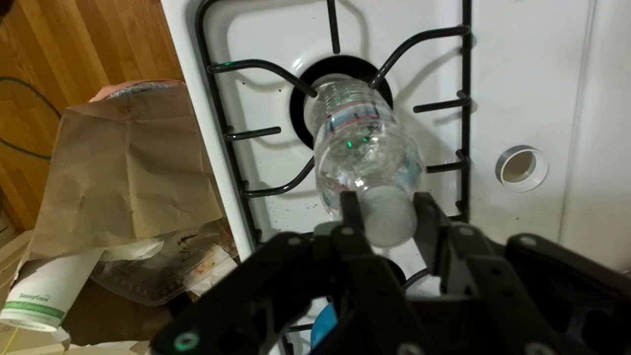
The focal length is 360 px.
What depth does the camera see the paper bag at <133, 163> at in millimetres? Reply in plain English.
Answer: Roughly 528 mm from the viewpoint.
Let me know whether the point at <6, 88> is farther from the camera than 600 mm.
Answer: Yes.
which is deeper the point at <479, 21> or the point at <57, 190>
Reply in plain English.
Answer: The point at <57, 190> is deeper.
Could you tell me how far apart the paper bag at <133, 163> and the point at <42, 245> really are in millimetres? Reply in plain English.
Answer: Best guess: 154 mm.
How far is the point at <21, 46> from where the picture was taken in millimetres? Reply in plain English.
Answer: 1201 mm or so.
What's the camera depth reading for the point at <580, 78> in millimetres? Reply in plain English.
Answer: The point at <580, 78> sits about 324 mm away.
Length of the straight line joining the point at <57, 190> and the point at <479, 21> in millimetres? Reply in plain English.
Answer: About 545 mm apart.
